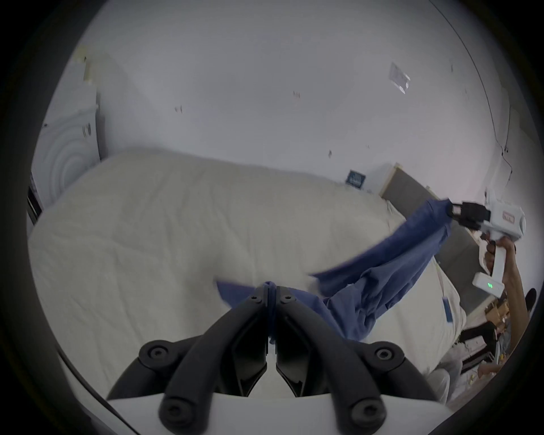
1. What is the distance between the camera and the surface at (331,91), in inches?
about 28.0 in
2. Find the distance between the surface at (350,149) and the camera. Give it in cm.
about 96.6 cm
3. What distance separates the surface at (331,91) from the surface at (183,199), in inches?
about 38.0 in
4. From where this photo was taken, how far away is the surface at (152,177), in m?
about 0.541 m
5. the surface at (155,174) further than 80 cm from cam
nope
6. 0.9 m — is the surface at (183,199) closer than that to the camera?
yep
